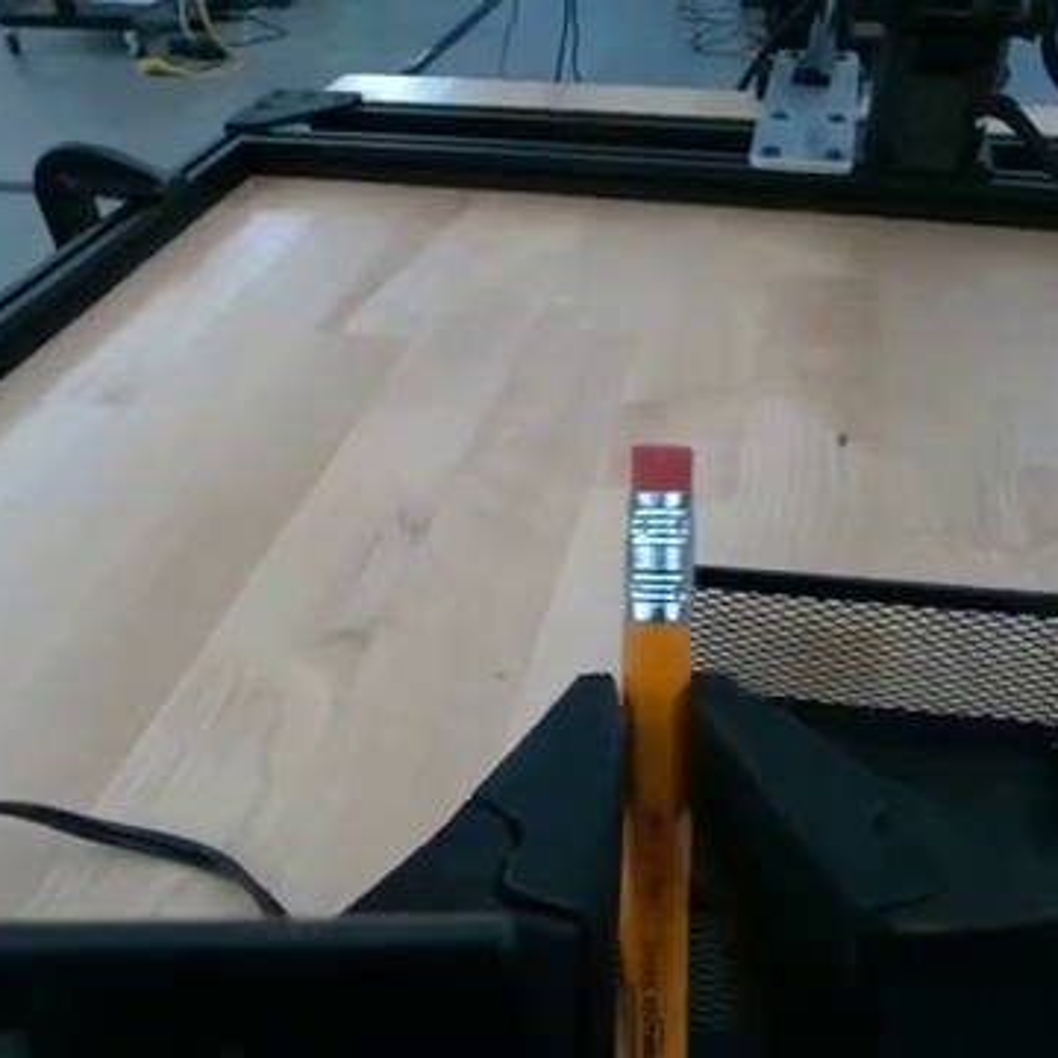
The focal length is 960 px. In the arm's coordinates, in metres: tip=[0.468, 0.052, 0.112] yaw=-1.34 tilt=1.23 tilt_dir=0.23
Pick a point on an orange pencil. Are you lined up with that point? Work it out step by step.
Orange pencil: pixel (659, 662)
Where the gripper would land if it went straight down: (644, 705)
Gap right in the image ≈ 0.001 m
Gap up in the image ≈ -0.001 m
Image right, in the arm's axes = (cos(yaw), sin(yaw)) = (cos(-1.34), sin(-1.34)) = (0.229, -0.973)
Image up, in the arm's axes = (-sin(yaw), cos(yaw)) = (0.973, 0.229)
Move = gap right · image right + gap up · image up = 0.001 · (0.229, -0.973) + (-0.001) · (0.973, 0.229) = (-0.001, -0.001) m
Goal = tip + move = (0.468, 0.052) + (-0.001, -0.001) = (0.467, 0.051) m
Distance to move = √((-0.001)² + (-0.001)²) = 0.001 m
Lined up (within 0.02 m)? 0.001 < 0.02, so yes
